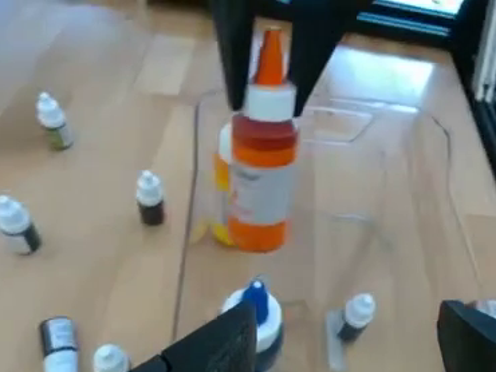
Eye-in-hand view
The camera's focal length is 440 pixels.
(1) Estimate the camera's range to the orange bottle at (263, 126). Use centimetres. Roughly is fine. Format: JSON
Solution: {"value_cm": 21}
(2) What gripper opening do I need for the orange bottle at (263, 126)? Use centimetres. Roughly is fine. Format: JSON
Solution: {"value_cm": 3}
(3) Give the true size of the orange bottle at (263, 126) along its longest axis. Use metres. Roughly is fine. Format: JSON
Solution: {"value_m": 0.12}
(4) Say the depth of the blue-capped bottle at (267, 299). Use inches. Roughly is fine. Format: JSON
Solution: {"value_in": 7}
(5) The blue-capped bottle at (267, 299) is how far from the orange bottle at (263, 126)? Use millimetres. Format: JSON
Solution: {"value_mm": 84}
